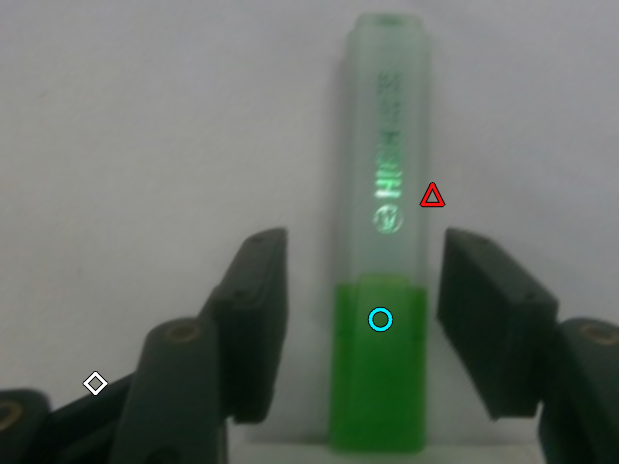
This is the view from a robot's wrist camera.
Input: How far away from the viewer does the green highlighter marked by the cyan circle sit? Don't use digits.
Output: Eleven centimetres.
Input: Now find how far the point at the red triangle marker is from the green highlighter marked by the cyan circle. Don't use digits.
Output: Four centimetres.
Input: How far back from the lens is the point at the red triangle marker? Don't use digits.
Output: Thirteen centimetres.
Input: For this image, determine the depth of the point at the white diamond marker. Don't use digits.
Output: Twelve centimetres.
